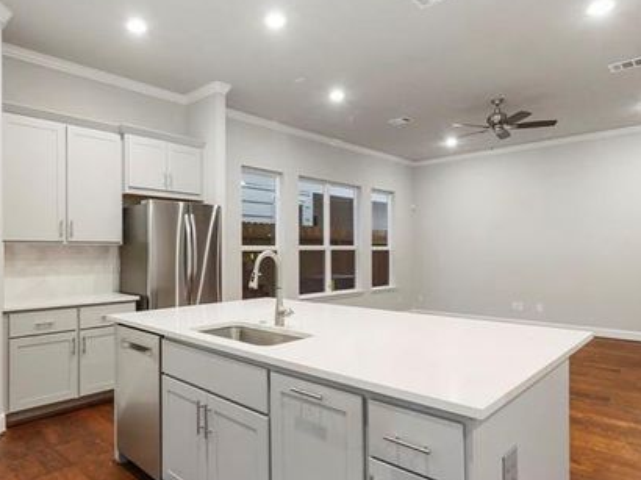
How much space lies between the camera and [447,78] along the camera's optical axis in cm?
462

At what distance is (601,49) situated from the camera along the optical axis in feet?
13.3

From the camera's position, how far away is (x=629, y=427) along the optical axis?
11.5ft

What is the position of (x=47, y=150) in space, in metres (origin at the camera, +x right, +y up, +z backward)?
(-2.17, 0.70, -3.40)

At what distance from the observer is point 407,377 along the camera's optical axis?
142 cm

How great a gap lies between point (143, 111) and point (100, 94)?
45 cm

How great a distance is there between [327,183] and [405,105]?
1.87m

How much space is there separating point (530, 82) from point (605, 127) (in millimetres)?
2464

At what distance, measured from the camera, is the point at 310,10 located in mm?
3205

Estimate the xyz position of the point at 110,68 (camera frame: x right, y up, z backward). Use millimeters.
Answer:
(-1901, 1529, -3925)

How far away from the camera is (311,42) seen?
12.2 ft

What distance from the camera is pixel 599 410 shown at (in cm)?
385

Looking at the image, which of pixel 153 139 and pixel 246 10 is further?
pixel 153 139

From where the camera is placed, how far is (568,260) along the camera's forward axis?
7017 mm

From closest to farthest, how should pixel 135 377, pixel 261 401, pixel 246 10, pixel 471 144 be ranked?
pixel 261 401, pixel 135 377, pixel 246 10, pixel 471 144

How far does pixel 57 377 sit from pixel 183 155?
2.31 metres

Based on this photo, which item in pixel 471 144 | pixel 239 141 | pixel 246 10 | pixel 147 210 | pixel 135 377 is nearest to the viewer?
pixel 135 377

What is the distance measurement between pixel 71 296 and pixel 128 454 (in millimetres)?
1819

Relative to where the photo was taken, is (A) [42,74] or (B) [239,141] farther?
(B) [239,141]

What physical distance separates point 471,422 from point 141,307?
10.7 ft

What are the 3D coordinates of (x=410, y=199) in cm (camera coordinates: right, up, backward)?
(153, 72, -852)

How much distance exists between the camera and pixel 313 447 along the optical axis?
5.16 feet

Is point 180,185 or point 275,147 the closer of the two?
point 180,185
